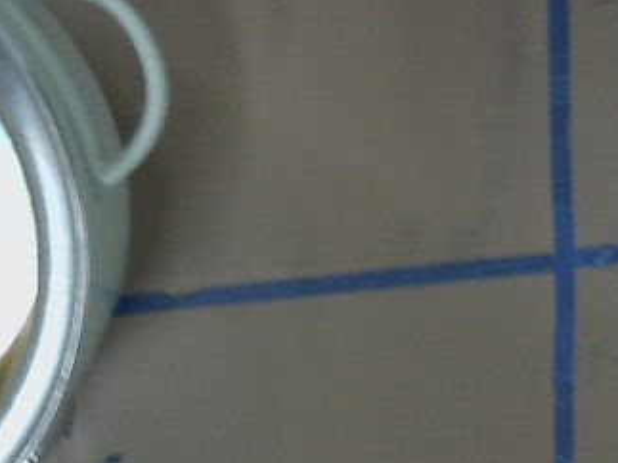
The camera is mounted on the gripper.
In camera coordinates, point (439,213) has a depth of 424 millimeters.
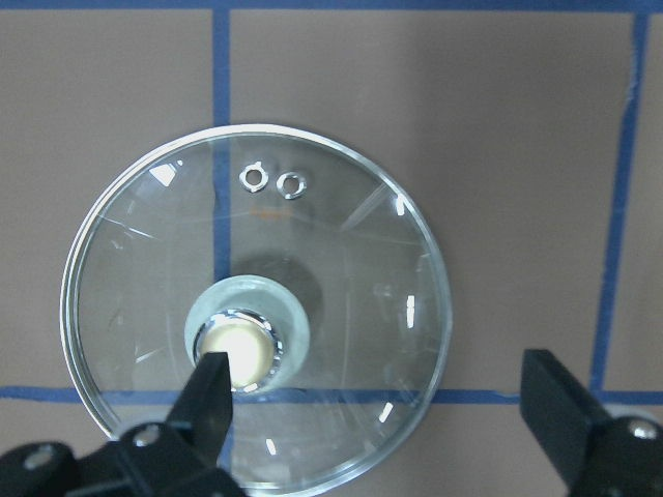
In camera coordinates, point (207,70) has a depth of 291 millimeters.
